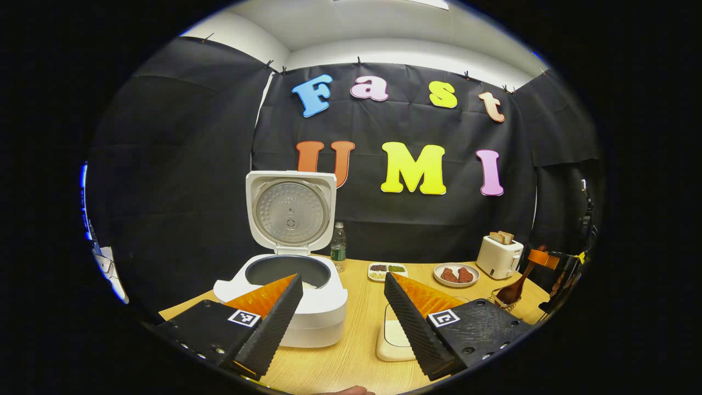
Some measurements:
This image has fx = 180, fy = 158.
Between the surface at (295,181) and the white rice cooker at (319,319), the distance is 0.34 m.
Between the surface at (481,271) and the surface at (262,178), the distance is 0.91 m.
Between the surface at (405,107) and the surface at (298,175), the distance is 0.80 m.
Between the surface at (213,275) and the surface at (419,96), the distance is 1.62 m.
The scene depth at the white rice cooker at (319,319) is 0.21 m.
Seen from the camera, the surface at (481,271) lies at a depth of 0.55 m.
